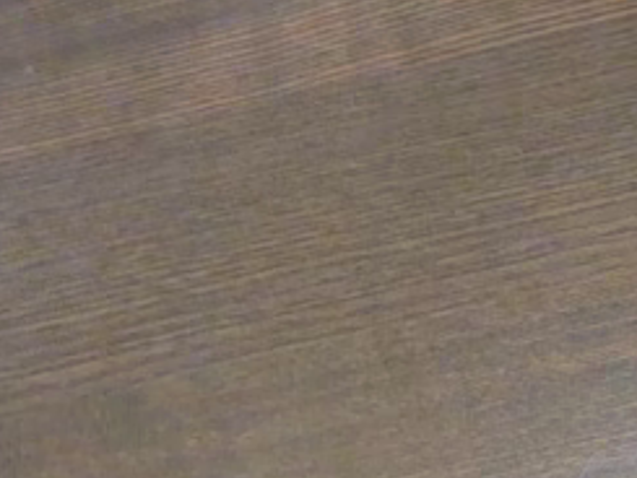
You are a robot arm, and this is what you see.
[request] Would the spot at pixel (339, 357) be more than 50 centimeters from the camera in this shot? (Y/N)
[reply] N
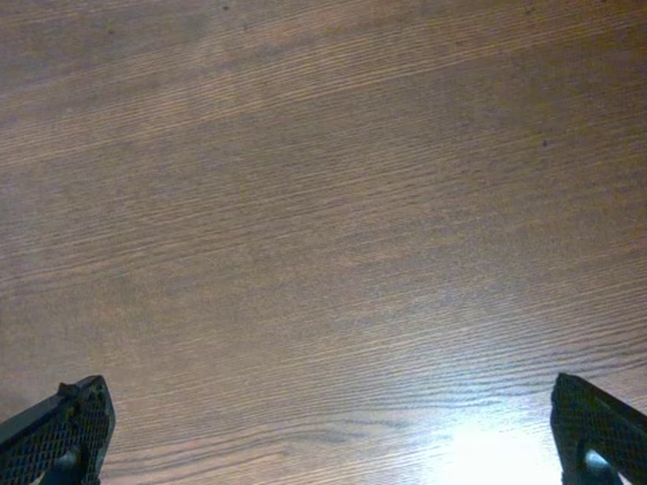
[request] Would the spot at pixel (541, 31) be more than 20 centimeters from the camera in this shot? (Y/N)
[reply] Y
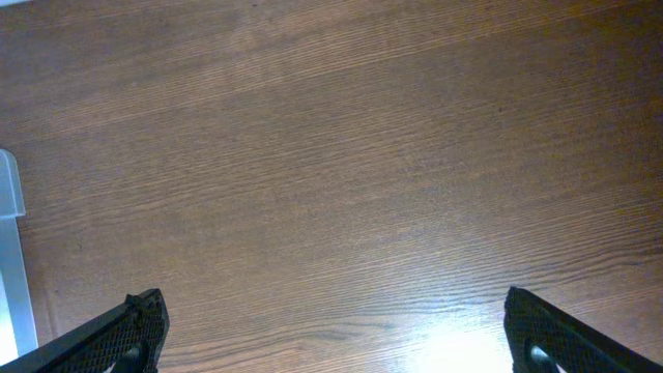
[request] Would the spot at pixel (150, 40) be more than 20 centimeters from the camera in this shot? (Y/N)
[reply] Y
